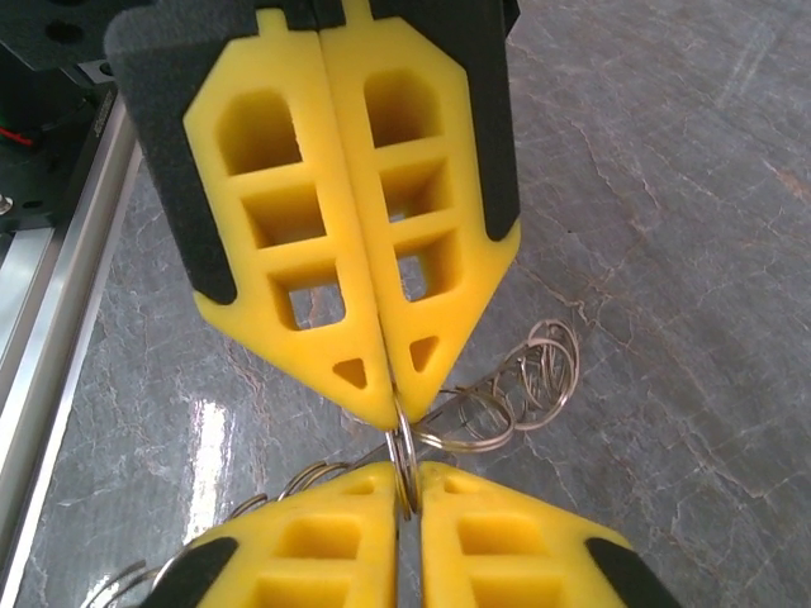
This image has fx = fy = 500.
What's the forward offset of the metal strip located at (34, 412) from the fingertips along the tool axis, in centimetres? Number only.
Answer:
11.1
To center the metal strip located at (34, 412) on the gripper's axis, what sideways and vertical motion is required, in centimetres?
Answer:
left: 17.2; down: 7.2
